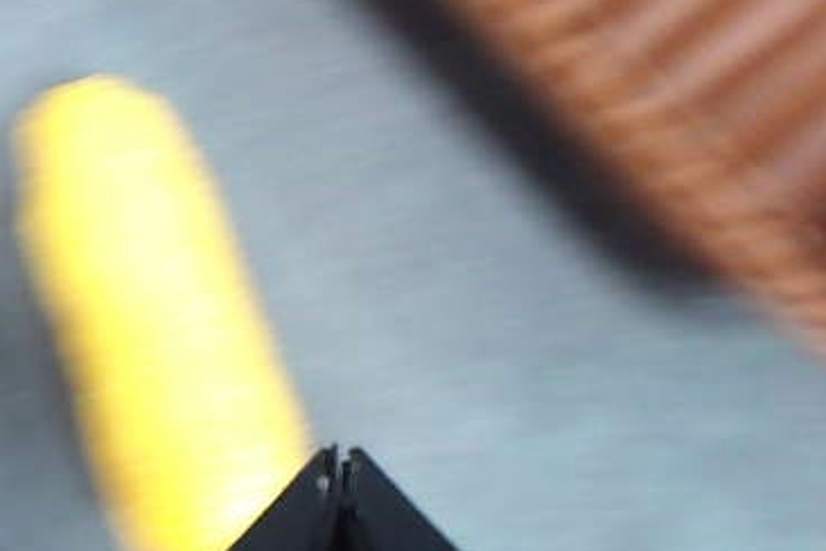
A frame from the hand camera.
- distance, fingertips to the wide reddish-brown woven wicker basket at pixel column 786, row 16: 12.2in
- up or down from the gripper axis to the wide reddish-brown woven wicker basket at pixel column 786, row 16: up
